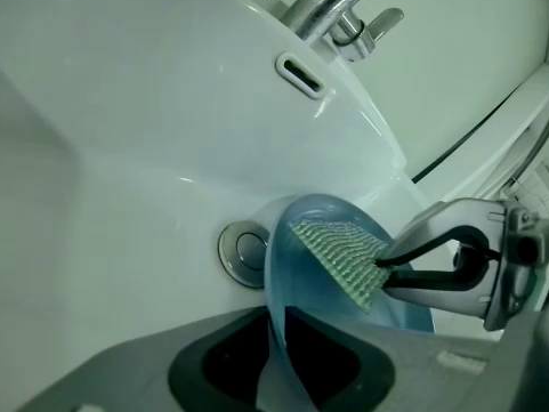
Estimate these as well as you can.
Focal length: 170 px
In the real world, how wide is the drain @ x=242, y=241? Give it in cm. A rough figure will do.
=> 3 centimetres
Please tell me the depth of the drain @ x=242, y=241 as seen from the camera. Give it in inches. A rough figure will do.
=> 5 inches
